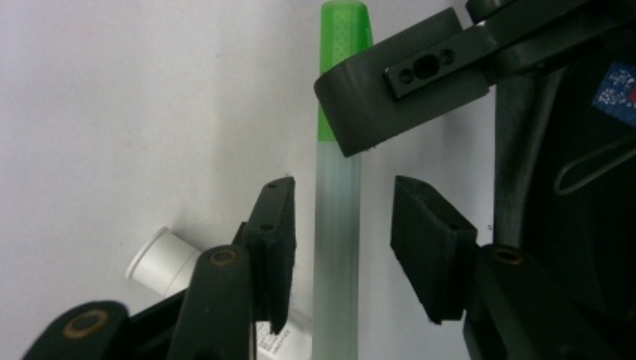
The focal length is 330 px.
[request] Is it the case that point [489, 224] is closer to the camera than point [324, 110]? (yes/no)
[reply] No
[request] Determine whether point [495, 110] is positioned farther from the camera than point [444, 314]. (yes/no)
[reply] Yes
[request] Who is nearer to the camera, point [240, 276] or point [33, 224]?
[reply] Pretty sure it's point [240, 276].
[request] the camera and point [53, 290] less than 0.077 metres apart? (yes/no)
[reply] No
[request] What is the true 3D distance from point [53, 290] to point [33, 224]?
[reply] Best guess: 0.033 metres.
